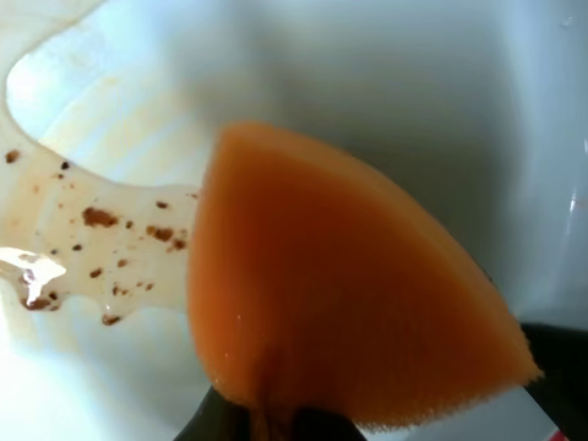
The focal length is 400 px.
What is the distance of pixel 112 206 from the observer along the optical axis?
96 mm

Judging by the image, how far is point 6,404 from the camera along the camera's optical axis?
3.98 inches

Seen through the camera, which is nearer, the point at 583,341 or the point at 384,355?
the point at 384,355

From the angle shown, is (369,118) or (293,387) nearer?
(293,387)

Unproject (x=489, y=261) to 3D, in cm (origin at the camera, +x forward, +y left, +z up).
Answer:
(11.3, -5.4, -1.1)

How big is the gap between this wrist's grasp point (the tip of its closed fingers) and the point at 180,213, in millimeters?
42

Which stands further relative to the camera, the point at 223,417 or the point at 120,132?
the point at 120,132

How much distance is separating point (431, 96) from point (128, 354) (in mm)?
101

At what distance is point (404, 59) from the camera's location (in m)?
0.091

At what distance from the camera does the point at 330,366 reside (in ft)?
0.257

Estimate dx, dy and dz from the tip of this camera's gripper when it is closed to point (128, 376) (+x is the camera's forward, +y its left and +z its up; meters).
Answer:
(0.010, 0.039, -0.008)

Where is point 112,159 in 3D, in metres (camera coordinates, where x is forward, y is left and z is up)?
(0.093, 0.044, 0.015)

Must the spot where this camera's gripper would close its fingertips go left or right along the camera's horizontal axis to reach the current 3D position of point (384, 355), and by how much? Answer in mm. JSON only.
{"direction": "right", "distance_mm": 25}

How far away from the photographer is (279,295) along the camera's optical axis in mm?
80

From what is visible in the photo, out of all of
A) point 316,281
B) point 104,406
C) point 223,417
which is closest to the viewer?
point 223,417

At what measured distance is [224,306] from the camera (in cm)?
8.0

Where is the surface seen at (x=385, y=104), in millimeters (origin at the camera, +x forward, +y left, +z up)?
(95, -22, 27)

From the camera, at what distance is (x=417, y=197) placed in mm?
104

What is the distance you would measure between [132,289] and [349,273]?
5.6 centimetres

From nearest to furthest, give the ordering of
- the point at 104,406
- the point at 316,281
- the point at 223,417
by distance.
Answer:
the point at 223,417
the point at 316,281
the point at 104,406

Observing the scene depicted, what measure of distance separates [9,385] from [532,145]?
14.8 cm

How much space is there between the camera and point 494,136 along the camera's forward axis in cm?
10.0

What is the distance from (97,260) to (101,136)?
31mm

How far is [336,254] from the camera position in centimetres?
8.5

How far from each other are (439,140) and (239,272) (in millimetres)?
58

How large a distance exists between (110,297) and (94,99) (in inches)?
1.91
